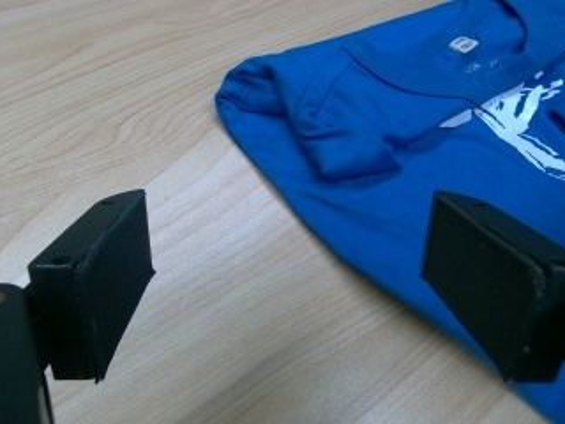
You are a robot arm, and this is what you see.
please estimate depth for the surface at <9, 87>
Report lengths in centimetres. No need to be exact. 20
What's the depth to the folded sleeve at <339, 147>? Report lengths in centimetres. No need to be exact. 19
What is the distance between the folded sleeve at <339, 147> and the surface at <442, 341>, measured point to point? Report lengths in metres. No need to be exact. 0.10
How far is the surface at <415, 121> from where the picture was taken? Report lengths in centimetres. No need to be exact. 21
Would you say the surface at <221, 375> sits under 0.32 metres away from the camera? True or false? true
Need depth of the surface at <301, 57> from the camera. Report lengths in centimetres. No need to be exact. 22
